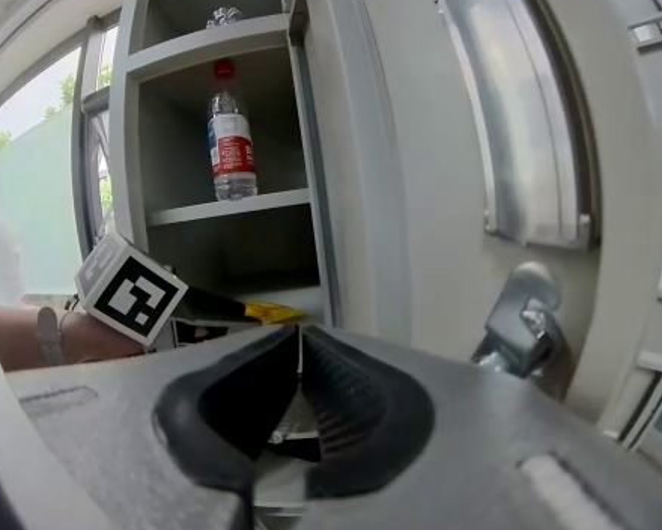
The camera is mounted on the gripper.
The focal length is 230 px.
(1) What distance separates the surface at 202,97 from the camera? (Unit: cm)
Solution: Roughly 31.8 centimeters.
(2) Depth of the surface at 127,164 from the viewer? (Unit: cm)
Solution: Roughly 20.8 centimeters.
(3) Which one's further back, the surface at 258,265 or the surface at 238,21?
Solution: The surface at 258,265.
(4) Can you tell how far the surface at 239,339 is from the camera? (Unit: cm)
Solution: Roughly 9.1 centimeters.
